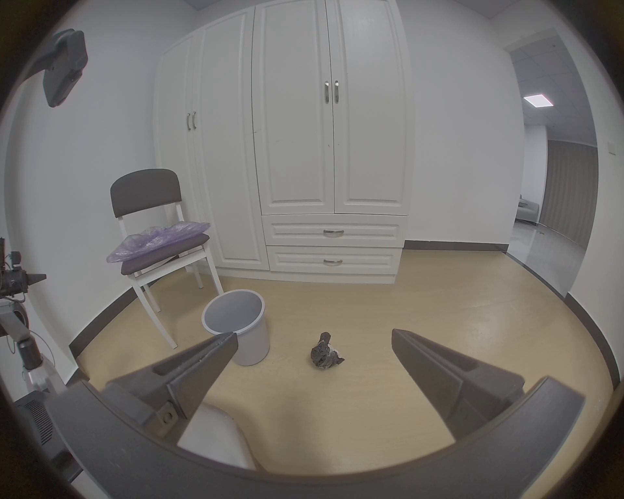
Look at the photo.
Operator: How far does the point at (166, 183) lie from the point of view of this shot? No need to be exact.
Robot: 70 cm.
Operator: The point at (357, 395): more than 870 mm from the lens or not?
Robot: No.
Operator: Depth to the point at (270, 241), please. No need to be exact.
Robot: 97 cm.
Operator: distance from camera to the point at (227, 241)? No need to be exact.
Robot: 101 cm.
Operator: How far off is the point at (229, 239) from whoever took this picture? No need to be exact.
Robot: 100 cm.
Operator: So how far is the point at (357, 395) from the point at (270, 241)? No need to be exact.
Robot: 85 cm.
